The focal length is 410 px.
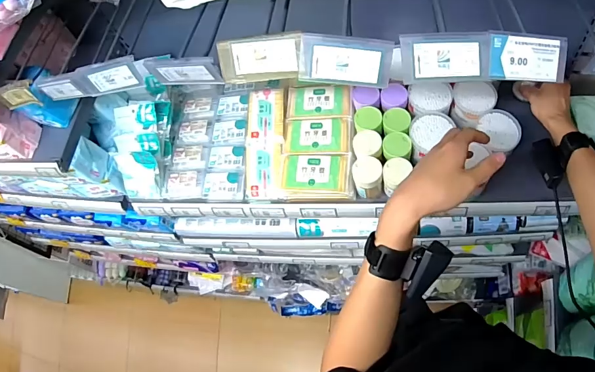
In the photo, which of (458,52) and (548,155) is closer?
(458,52)

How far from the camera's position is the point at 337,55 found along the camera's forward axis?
0.342 metres

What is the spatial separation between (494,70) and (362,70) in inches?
4.68

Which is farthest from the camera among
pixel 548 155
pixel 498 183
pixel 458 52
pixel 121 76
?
pixel 498 183

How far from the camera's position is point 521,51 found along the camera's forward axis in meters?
0.302

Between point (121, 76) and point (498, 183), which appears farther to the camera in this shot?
point (498, 183)

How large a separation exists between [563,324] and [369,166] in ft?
1.955

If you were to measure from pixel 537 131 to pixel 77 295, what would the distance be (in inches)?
84.43

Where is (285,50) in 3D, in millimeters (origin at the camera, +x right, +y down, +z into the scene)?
(-13, -120, 347)

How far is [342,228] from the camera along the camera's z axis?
2.815ft

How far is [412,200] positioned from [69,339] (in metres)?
2.236

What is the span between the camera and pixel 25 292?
2.109 m

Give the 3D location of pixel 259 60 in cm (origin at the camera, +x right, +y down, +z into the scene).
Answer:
(-3.7, -11.4, 35.9)

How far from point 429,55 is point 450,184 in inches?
5.88

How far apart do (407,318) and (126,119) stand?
2.043 feet

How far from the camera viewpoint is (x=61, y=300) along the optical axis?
6.336ft

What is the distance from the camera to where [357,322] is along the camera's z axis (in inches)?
17.32

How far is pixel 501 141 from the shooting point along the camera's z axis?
594mm

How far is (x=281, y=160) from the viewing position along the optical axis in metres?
0.708

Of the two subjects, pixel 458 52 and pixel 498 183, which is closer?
pixel 458 52

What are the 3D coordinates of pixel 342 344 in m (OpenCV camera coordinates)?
(0.049, 0.184, 0.446)

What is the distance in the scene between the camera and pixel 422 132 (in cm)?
62.4

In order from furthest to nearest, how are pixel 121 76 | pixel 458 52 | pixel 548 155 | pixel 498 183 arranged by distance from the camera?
pixel 498 183
pixel 548 155
pixel 121 76
pixel 458 52
